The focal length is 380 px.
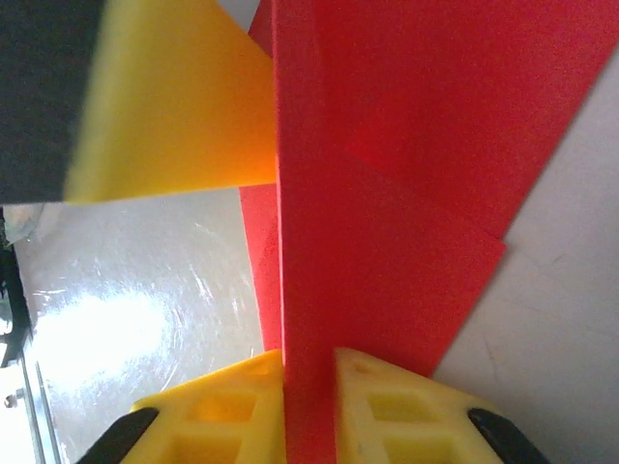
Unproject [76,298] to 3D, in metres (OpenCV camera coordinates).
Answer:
(-0.141, 0.040, 0.231)

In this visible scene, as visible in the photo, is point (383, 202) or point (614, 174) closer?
point (614, 174)

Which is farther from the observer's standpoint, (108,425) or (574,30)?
(108,425)

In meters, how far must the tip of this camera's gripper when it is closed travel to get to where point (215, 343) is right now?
0.055

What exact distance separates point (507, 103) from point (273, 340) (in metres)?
0.086

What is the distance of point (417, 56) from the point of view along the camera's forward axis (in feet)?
0.275

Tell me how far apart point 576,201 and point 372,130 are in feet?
0.143

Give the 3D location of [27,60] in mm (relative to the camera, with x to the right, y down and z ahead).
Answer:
(-33, -21, 45)

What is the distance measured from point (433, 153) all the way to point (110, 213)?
17.7cm

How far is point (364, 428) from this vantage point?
0.194 ft

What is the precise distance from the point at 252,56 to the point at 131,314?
15.9 centimetres

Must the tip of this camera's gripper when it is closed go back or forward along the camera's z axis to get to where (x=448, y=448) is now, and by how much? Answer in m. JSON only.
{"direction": "back", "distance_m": 0.035}

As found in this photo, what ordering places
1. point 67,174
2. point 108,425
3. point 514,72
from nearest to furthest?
point 67,174 < point 514,72 < point 108,425

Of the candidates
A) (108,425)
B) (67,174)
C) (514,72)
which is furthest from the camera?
(108,425)

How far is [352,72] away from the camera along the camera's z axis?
0.091 metres

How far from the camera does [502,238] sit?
0.075 m

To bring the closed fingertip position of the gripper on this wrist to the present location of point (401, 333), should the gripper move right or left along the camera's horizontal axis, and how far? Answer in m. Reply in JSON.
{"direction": "right", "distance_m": 0.020}

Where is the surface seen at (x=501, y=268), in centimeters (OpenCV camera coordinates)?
(3.8, 0.7, 7.5)

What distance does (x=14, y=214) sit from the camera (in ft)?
0.950

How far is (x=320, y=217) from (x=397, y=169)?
21 mm

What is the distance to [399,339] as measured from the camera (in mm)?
87

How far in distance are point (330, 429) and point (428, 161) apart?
67mm

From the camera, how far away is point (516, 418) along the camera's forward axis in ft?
0.236

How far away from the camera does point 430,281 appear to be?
3.28 inches

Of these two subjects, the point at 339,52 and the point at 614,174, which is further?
the point at 339,52

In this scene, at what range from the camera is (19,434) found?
30.2 centimetres

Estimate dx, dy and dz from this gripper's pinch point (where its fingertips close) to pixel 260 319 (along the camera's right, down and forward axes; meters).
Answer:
(-0.016, -0.006, 0.025)
